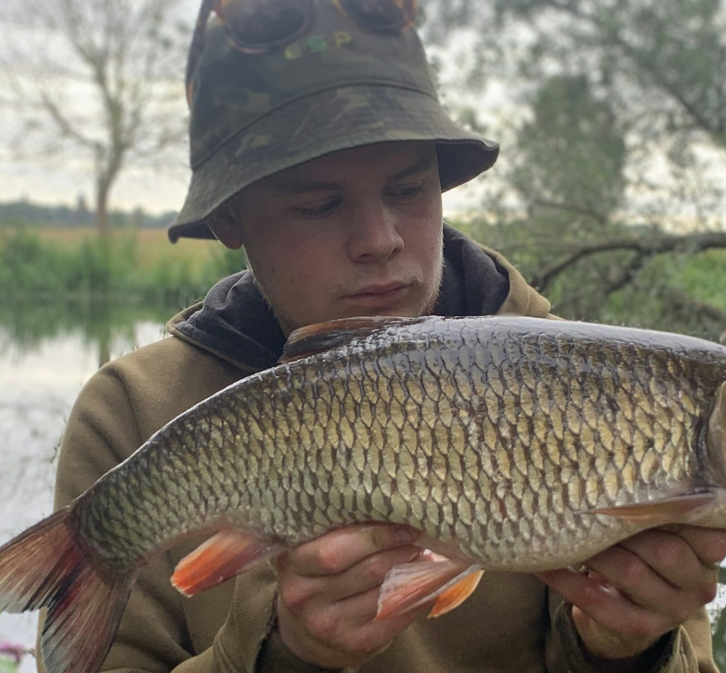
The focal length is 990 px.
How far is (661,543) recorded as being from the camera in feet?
3.40

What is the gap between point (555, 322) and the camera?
112 centimetres

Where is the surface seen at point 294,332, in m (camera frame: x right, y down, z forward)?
(-0.08, 0.00, 1.22)

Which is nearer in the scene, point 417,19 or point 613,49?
point 417,19

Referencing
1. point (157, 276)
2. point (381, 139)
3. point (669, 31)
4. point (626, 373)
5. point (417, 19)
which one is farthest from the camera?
point (157, 276)

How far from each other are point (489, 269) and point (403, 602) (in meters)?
0.70

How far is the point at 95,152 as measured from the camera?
14836mm

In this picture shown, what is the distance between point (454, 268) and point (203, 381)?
46cm

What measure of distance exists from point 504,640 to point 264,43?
40.3 inches

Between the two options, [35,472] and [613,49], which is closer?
[35,472]

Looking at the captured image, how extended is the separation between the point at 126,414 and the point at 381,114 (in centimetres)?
58

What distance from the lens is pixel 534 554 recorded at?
1042 millimetres

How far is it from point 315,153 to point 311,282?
189mm

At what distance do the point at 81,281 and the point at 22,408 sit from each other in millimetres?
9039

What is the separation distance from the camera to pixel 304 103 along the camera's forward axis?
1.55 m

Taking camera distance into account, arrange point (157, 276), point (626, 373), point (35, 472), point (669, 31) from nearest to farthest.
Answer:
point (626, 373), point (35, 472), point (669, 31), point (157, 276)

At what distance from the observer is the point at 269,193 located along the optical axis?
1.53m

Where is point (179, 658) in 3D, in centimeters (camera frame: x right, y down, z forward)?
(-26, 45, 139)

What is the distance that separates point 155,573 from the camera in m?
1.38

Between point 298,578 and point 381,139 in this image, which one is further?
point 381,139

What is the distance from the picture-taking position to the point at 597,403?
1.06 m

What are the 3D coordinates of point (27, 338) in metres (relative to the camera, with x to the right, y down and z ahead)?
(-5.31, 0.04, 16.03)

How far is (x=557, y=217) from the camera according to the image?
21.9 ft
